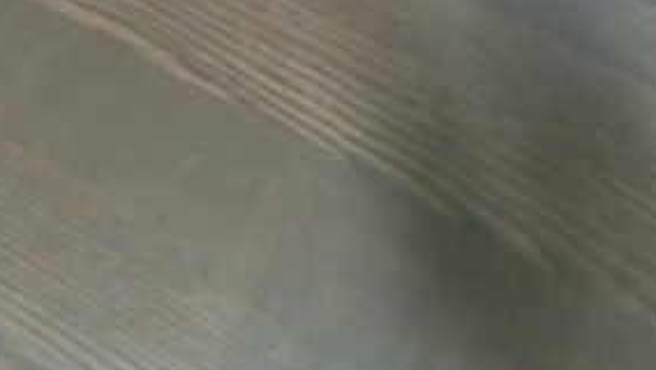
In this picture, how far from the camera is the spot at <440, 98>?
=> Its depth is about 471mm.
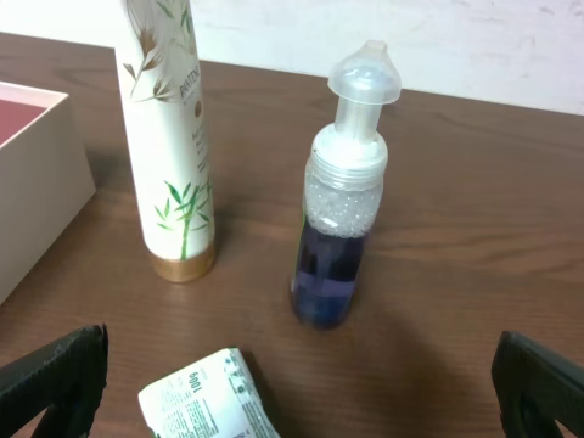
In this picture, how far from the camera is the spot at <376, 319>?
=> Its depth is about 281mm.
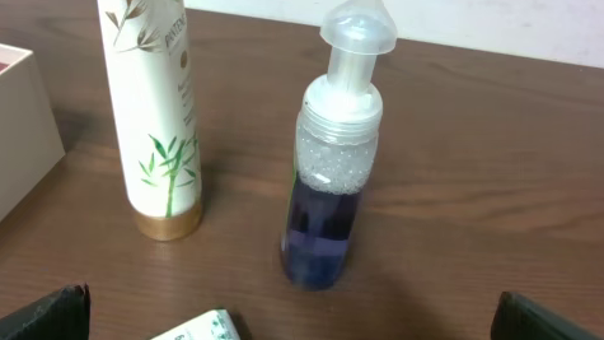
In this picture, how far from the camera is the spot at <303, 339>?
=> Its depth is about 245mm.
